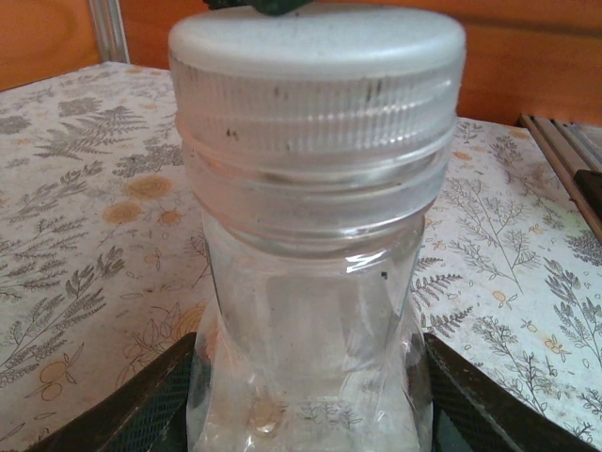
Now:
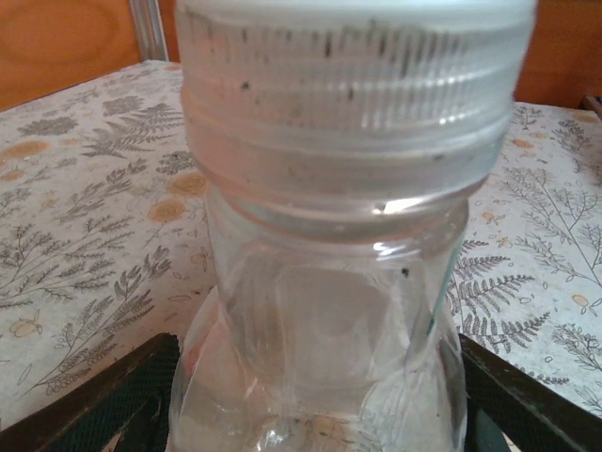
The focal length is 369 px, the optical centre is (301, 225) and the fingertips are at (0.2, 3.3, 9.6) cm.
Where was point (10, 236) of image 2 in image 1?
out of view
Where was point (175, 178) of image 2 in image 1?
[132, 181]
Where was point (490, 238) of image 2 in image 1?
[427, 241]
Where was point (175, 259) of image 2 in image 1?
[128, 259]
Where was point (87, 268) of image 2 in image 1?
[38, 268]
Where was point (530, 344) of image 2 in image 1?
[453, 334]
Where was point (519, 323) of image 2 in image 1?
[446, 316]
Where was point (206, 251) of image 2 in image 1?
[160, 252]
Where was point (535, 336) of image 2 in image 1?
[458, 327]
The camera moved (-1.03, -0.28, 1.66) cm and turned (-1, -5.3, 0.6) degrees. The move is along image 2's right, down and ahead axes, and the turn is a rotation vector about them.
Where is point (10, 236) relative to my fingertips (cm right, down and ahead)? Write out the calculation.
Match in image 1: out of view, so can't triangulate
Estimated depth ≈ 25.7 cm
Right of the camera ≈ -20.6 cm
Down from the camera ≈ 0.8 cm
Offset = (right, down, depth) - fingertips = (-20.6, 0.8, 25.7) - (0.2, 3.3, 9.6) = (-20.8, -2.5, 16.1) cm
Between the fingers? no
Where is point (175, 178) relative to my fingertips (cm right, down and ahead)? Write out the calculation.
Match in image 1: (132, 181)
Lens distortion: small
Without the rotation = (132, 181) rotated by (1, 5.3, -0.6) degrees = (171, 178)
Parallax in x = 171 - 175 = -4 px, too small to triangulate
Estimated depth ≈ 32.4 cm
Right of the camera = (x - centre x) × depth / focal length = (175 - 301) × 32.4 / 369 = -11.1 cm
Down from the camera = (y - centre y) × depth / focal length = (178 - 225) × 32.4 / 369 = -4.1 cm
Offset = (right, down, depth) - fingertips = (-11.1, -4.1, 32.4) - (0.2, 3.3, 9.6) = (-11.3, -7.4, 22.8) cm
Between the fingers? no
